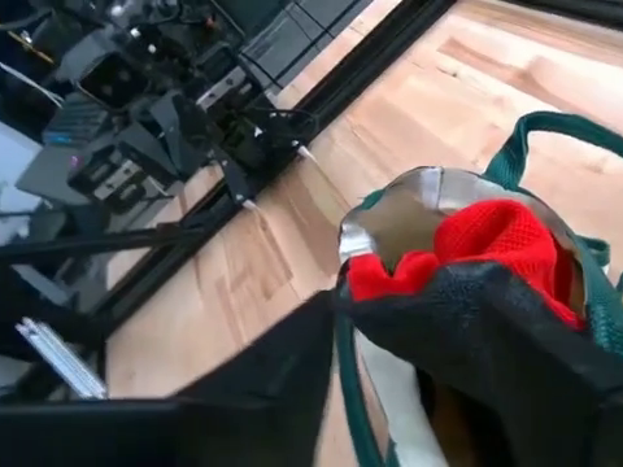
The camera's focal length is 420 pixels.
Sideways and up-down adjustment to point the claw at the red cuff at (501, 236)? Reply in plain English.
Jog 3.7 centimeters to the right and 0.0 centimeters up.
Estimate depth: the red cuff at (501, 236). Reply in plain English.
It's 15.6 centimeters away.
